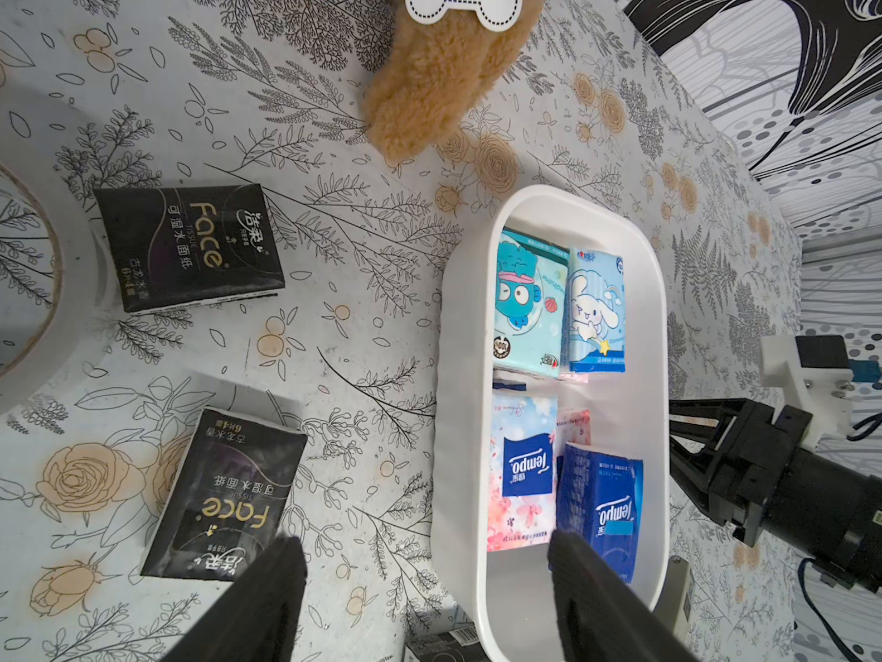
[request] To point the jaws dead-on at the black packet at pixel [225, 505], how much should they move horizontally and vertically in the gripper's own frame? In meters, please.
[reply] 0.083m left and 0.044m down.
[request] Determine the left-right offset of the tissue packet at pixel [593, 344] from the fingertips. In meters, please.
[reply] 0.106m right.
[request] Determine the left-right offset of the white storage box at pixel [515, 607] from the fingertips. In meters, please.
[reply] 0.055m right.
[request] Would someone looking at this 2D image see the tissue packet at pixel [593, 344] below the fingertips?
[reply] No.
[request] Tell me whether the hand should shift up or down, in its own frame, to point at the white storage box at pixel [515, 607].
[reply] Down.
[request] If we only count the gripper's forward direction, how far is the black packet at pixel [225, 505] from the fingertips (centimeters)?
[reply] 5.1cm.
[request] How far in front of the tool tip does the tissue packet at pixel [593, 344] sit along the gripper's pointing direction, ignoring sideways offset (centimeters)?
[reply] 14.1cm.
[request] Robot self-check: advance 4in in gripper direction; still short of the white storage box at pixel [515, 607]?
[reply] No.
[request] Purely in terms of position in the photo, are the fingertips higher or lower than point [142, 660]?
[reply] Higher.
